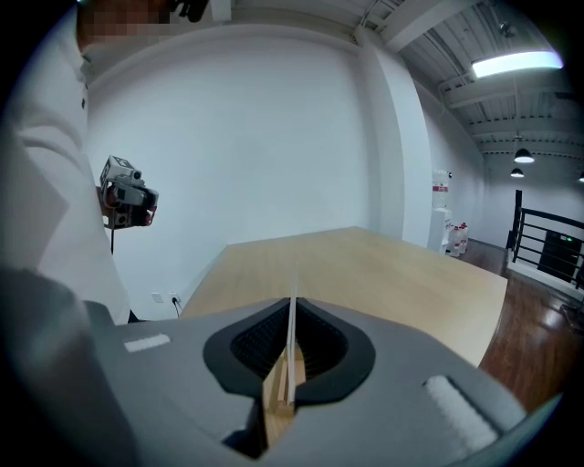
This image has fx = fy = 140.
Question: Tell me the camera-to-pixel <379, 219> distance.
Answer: 116.7cm

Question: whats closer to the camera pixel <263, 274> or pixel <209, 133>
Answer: pixel <263, 274>

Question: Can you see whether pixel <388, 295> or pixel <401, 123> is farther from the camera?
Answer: pixel <401, 123>

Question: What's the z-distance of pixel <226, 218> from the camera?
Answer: 88.0cm

